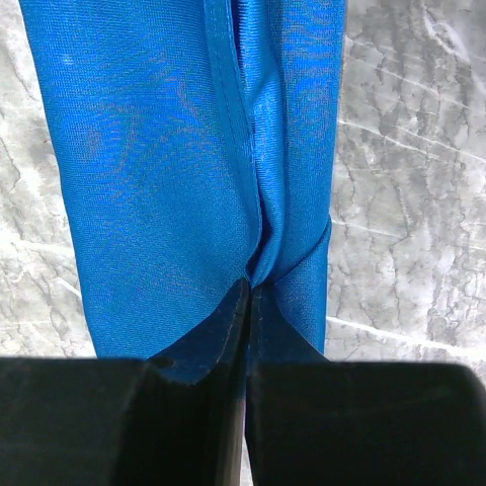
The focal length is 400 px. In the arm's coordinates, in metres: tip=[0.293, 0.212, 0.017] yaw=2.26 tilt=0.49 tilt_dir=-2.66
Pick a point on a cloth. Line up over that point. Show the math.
Cloth: at (191, 108)
Spot straight below the gripper: (250, 280)
Error right in the picture: about -0.018 m
Error up in the picture: about 0.065 m
Picture right, in the arm's axes = (cos(yaw), sin(yaw)) = (cos(2.26), sin(2.26)) = (-0.636, 0.772)
Picture up, in the arm's axes = (-sin(yaw), cos(yaw)) = (-0.772, -0.636)
Move = error right * picture right + error up * picture up = -0.018 * (-0.636, 0.772) + 0.065 * (-0.772, -0.636) = (-0.039, -0.055) m
Target = tip + move = (0.293, 0.212) + (-0.039, -0.055) = (0.254, 0.157) m
Length of the move = sqrt((-0.039)^2 + (-0.055)^2) = 0.067 m
Lined up already (within 0.02 m)? 0.067 >= 0.02, so no
